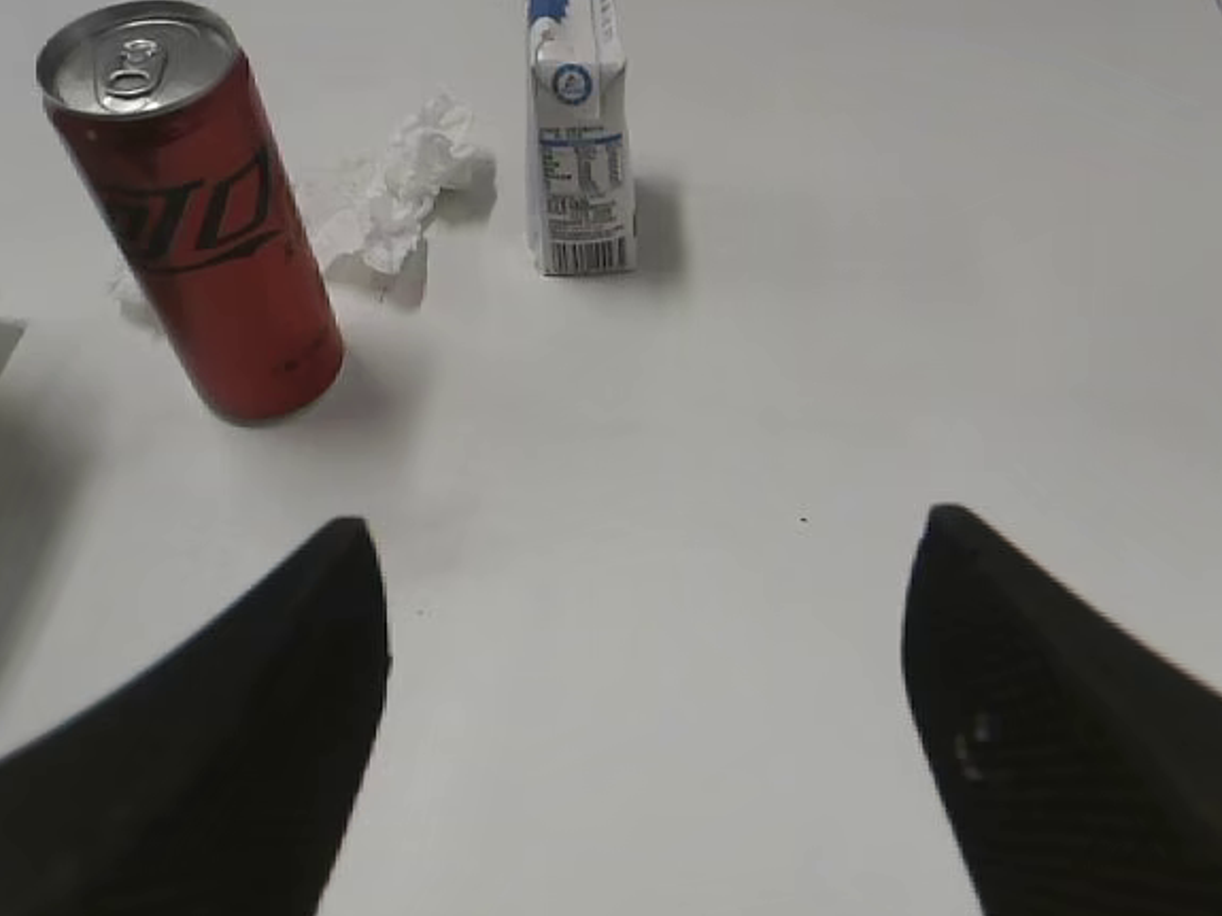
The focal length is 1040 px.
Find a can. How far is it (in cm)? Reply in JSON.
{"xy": [145, 79], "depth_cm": 28.4}
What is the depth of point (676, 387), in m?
0.395
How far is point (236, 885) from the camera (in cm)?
8.1
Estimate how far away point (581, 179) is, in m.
0.390
